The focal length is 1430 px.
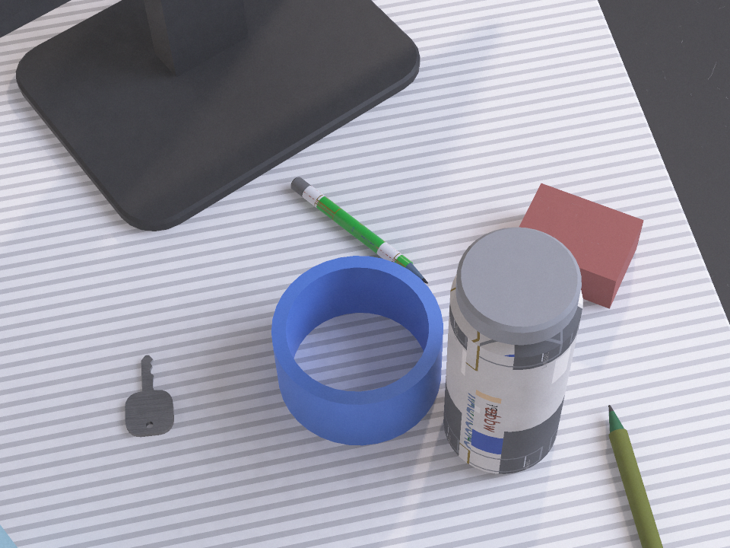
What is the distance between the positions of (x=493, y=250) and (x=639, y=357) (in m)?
0.180

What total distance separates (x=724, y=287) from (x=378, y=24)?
0.931 meters

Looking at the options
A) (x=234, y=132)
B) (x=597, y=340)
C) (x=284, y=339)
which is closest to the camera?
(x=284, y=339)

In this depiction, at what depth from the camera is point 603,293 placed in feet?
2.652

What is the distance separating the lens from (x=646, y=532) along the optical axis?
0.735 meters

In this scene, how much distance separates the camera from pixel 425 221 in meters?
0.853

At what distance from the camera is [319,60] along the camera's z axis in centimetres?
90.9

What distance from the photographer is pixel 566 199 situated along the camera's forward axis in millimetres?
824

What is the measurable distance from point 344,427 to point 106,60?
0.307m

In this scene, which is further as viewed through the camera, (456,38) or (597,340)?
(456,38)

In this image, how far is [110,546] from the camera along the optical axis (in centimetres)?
74.8

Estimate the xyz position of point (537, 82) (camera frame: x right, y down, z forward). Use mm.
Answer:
(109, -121, 909)

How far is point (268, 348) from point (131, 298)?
8.7 cm

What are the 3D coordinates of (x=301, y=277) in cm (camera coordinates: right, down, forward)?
(-3.4, 0.2, 77.7)

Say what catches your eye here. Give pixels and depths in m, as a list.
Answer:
- block (588, 238): 0.809 m

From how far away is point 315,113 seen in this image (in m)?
0.887

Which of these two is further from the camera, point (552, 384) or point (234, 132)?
point (234, 132)

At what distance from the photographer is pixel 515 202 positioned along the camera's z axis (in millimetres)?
859
